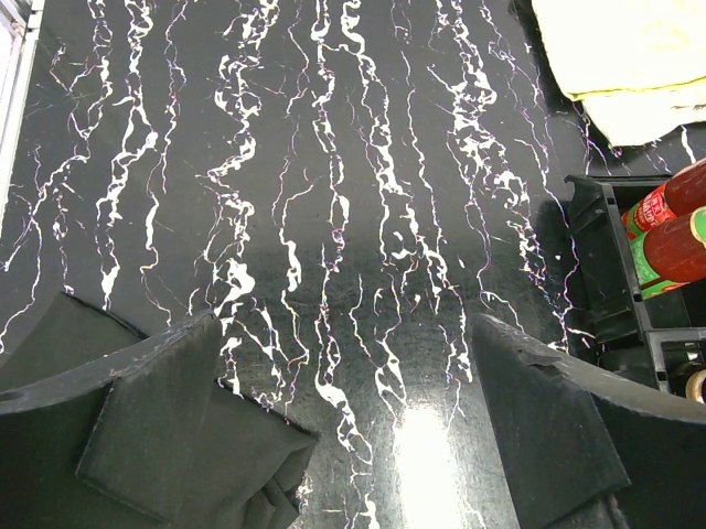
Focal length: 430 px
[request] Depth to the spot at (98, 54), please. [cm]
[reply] 50.2 cm.
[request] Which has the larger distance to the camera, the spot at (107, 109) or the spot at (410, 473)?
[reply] The spot at (107, 109).
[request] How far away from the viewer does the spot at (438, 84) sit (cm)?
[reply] 50.9 cm.
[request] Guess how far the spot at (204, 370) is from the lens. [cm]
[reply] 13.1 cm.
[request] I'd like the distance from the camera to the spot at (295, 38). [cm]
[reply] 52.3 cm.
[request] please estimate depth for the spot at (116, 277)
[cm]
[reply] 41.4 cm.
